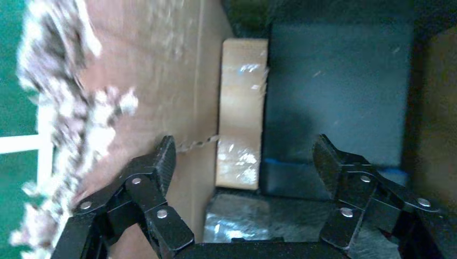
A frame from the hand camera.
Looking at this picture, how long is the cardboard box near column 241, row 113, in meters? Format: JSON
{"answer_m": 0.189}
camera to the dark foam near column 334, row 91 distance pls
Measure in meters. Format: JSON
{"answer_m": 0.303}
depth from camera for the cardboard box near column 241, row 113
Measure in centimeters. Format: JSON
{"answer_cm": 29.6}
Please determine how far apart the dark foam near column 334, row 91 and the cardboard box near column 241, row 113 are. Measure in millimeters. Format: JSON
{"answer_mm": 125}
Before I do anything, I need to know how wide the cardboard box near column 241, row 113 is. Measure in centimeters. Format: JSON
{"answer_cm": 5.5}
